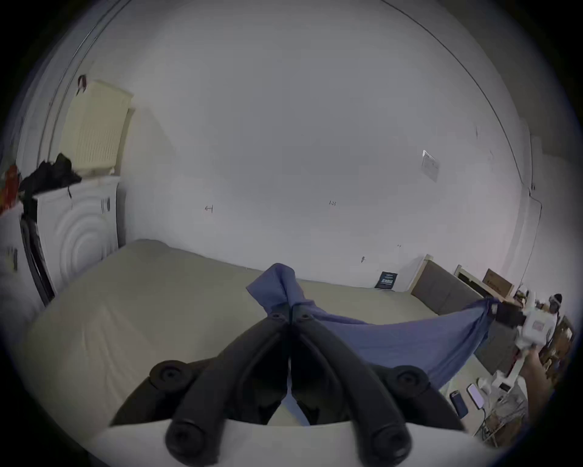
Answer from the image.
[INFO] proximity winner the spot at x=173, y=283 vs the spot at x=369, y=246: spot at x=173, y=283
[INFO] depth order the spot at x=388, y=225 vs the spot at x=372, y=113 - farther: spot at x=388, y=225
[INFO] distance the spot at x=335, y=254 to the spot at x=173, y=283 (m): 0.880
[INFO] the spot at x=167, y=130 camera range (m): 0.673
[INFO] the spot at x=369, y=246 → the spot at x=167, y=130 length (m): 1.412
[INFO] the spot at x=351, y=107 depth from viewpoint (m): 0.759
